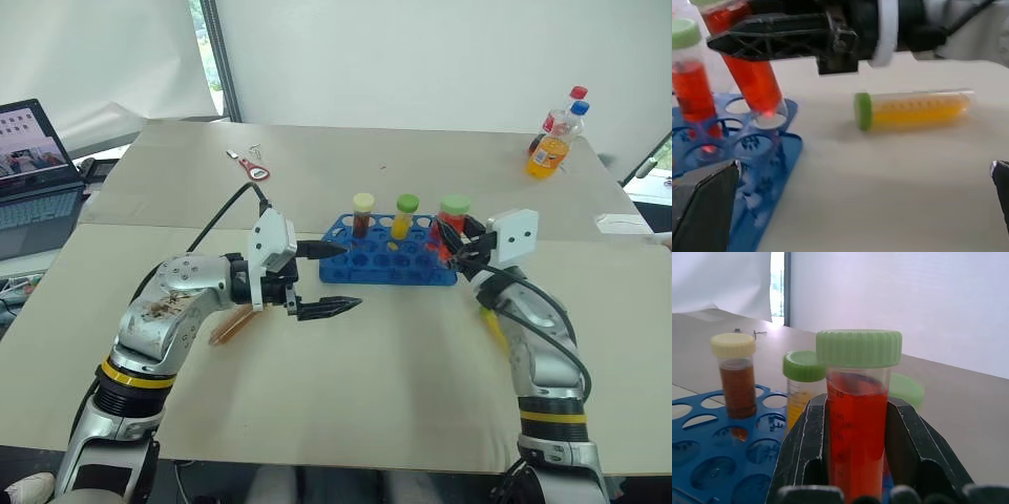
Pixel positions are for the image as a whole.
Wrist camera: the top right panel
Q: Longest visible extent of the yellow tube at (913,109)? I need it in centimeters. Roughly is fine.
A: 11 cm.
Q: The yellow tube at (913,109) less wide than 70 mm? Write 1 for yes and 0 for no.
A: 1
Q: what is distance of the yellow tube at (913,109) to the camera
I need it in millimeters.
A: 373 mm.
